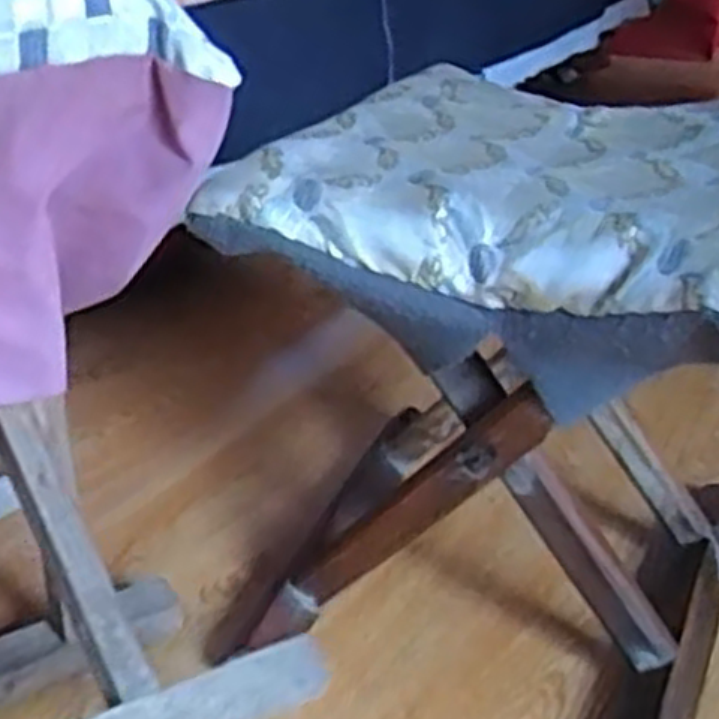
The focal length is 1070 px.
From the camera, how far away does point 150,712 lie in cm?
46.9

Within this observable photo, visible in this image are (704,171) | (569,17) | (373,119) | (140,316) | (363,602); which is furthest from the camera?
(569,17)

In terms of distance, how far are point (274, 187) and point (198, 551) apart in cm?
34.5

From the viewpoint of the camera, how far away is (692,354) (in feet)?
1.61

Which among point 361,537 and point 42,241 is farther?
point 361,537

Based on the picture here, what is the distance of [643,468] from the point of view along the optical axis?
73.2 centimetres

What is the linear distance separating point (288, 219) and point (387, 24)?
927mm

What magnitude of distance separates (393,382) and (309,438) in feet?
0.39

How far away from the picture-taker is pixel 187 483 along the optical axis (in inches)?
33.71

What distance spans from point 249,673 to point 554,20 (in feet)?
4.53

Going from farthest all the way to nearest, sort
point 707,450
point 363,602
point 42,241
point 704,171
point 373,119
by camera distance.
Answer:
point 707,450 → point 363,602 → point 373,119 → point 704,171 → point 42,241

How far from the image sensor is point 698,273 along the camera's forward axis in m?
0.46

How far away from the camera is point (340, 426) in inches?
36.93

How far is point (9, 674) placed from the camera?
2.014 ft

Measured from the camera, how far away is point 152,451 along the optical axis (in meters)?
0.90

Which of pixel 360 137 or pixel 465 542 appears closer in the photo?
pixel 360 137

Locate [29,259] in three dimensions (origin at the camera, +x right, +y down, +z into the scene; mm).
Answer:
(-152, -46, 498)

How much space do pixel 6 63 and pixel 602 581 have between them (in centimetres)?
42.6

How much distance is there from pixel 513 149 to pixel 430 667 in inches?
12.65

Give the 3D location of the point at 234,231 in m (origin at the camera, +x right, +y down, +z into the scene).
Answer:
(-0.060, -0.061, 0.520)

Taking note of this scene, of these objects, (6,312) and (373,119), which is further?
(373,119)

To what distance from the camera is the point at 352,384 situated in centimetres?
100.5

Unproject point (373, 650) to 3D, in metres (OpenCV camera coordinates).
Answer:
(0.009, 0.186, 0.674)
